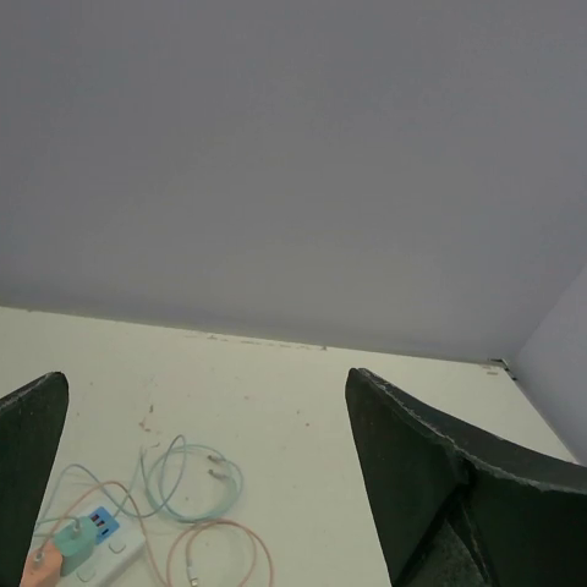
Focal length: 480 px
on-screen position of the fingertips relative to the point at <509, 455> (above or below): above
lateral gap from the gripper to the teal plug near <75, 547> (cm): 14.9 left
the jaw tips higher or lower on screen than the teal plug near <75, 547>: higher
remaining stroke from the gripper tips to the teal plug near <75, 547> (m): 0.048
